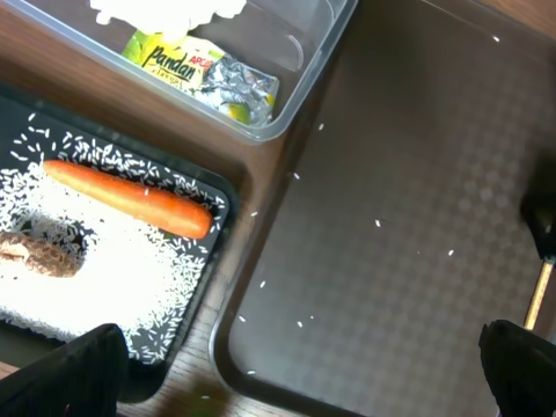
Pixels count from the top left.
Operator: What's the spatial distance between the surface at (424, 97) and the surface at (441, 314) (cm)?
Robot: 20.5 centimeters
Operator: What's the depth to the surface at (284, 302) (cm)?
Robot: 33.5 centimeters
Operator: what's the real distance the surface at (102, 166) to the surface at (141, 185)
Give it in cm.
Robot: 4.3 centimeters
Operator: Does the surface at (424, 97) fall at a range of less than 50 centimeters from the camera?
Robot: yes
